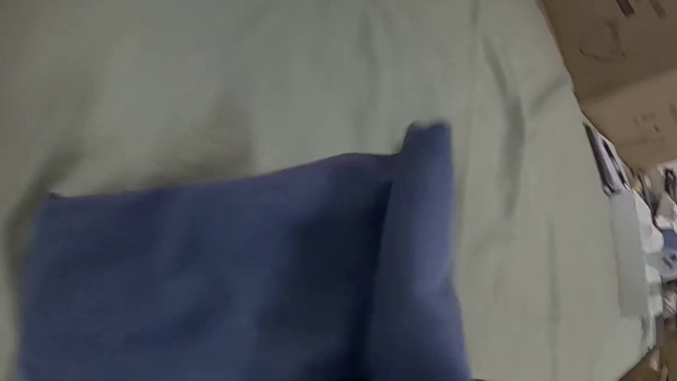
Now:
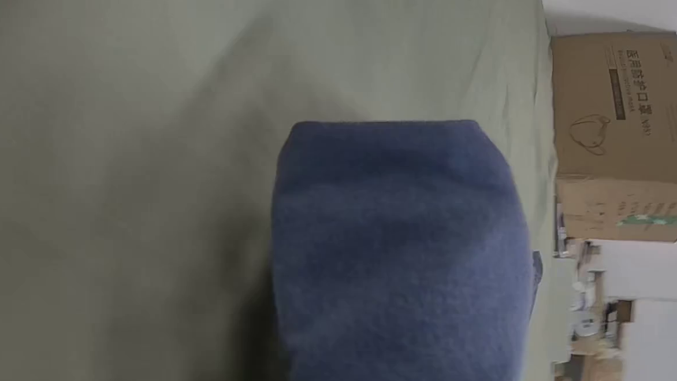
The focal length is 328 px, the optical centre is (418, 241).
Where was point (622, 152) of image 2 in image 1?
[643, 47]
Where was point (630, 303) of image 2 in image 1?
out of view
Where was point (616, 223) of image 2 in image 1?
out of view
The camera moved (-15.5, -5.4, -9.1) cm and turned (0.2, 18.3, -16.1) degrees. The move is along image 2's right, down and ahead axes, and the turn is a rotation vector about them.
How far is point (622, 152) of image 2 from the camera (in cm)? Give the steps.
Match in image 1: (643, 47)
Lens distortion: too large to triangulate
Depth by eye: about 78.2 cm
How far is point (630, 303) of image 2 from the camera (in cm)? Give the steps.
Match in image 1: out of view, so can't triangulate
Depth by eye: about 268.6 cm
